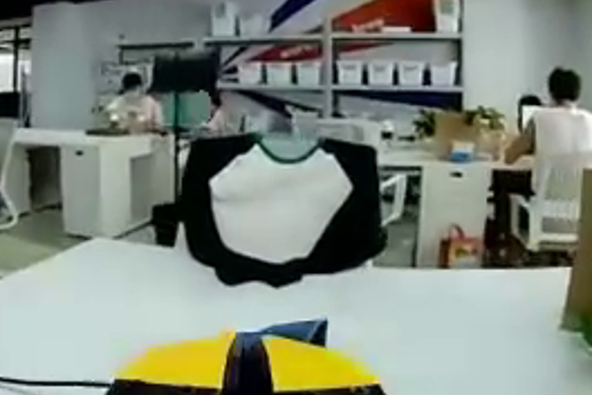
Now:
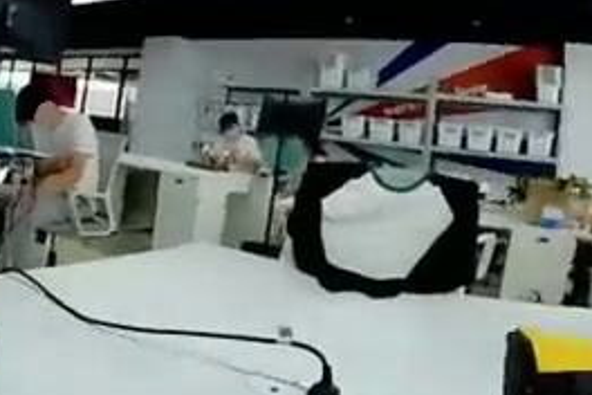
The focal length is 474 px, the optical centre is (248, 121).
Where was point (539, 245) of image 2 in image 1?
[453, 180]
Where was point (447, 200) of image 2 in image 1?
[343, 169]
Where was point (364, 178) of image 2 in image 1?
[252, 152]
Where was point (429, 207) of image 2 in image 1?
[325, 177]
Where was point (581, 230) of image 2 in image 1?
[495, 161]
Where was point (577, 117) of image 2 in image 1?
[479, 45]
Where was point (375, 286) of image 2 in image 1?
[276, 271]
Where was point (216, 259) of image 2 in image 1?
[108, 261]
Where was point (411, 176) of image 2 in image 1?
[302, 145]
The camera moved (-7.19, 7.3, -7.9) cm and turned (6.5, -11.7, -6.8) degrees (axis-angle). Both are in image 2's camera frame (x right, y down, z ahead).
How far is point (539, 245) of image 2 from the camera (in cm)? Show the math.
In image 1: (453, 180)
Lens distortion: too large to triangulate
Estimated depth ≈ 229.5 cm
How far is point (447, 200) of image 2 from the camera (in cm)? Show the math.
In image 1: (343, 169)
Lens distortion: too large to triangulate
Estimated depth ≈ 104.5 cm
